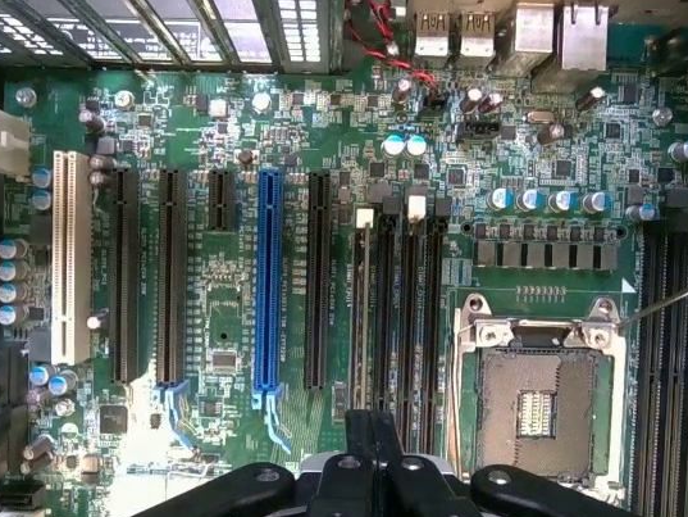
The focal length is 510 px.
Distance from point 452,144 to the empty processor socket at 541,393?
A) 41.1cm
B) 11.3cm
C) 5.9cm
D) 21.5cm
B)

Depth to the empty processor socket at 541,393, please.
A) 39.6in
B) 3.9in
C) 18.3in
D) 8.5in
D)

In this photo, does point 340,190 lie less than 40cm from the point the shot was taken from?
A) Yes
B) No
A)

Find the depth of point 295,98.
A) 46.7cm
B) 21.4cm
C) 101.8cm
B)

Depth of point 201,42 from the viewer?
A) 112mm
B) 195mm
B)

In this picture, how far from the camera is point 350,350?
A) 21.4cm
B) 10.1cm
A)

